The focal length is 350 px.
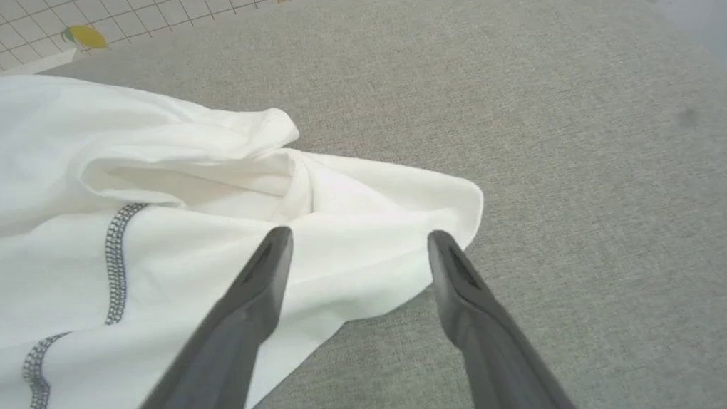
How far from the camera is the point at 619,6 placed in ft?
0.925

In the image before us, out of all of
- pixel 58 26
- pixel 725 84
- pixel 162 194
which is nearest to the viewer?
pixel 162 194

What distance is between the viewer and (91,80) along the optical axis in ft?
0.889

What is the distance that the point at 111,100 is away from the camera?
0.638 feet

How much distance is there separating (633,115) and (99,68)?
1.307 ft

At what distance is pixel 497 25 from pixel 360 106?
0.435 ft

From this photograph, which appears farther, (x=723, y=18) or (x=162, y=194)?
(x=723, y=18)

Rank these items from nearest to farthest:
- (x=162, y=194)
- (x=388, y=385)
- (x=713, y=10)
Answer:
(x=388, y=385) < (x=162, y=194) < (x=713, y=10)

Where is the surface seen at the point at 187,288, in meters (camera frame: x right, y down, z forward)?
(-0.083, 0.040, 0.161)

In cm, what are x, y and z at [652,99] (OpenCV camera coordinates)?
(18.2, -6.6, 22.5)

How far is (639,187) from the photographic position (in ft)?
0.627

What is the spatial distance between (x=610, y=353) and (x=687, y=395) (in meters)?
0.031

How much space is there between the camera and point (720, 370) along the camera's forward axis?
14.4 cm

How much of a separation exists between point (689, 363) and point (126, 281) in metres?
0.251

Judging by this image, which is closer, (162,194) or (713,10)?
(162,194)

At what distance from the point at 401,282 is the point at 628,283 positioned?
10.6 centimetres

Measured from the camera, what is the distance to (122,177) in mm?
170

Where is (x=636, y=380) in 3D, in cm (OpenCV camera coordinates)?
(11.2, 7.2, 14.5)

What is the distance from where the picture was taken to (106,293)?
0.162 meters

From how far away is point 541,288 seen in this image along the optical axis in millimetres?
165

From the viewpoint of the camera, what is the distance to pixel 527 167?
19.9 centimetres

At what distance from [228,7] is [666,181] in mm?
818

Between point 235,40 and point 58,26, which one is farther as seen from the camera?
point 58,26
